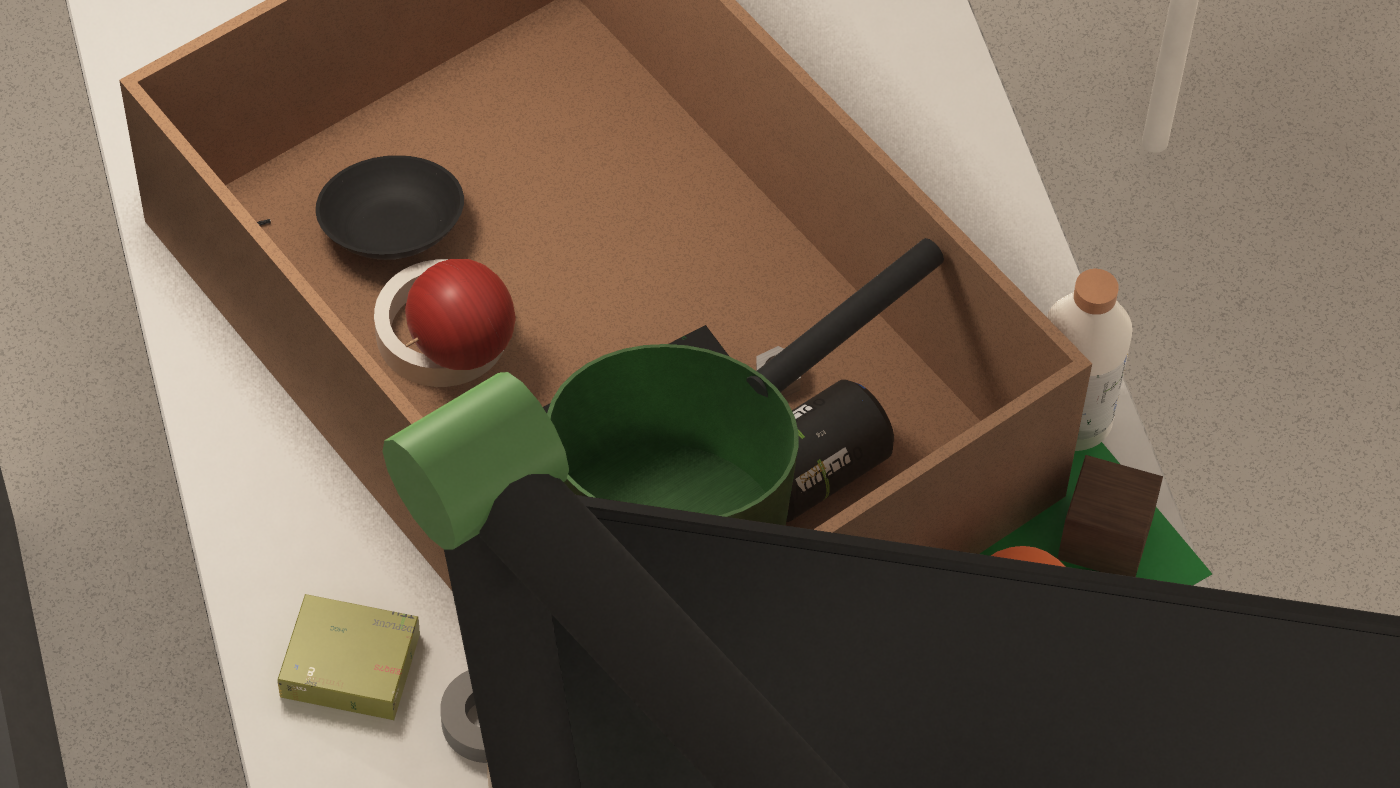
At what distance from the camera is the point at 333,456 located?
2.573m

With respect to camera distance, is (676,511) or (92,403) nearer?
(676,511)

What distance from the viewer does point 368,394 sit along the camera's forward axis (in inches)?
95.82

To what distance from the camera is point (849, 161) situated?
2556 mm

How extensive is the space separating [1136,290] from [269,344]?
4.465ft

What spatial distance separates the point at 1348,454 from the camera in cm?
359.2

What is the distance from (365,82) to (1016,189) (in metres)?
0.504

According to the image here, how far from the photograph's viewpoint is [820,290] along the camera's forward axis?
2660 millimetres

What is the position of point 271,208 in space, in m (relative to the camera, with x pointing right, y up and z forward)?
(-0.324, 0.140, 2.691)

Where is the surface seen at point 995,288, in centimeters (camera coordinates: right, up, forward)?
(20.5, 7.3, 246.7)

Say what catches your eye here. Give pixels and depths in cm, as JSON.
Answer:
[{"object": "box", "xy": [349, 657], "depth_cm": 245.2}]

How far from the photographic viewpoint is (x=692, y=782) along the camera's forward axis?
87.15 inches

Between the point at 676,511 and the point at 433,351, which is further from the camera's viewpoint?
the point at 433,351

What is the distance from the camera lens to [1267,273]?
146.24 inches

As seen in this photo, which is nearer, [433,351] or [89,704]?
[433,351]

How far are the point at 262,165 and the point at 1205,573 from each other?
77.6 cm

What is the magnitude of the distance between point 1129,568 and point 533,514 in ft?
2.586

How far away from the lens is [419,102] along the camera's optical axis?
2.751 metres
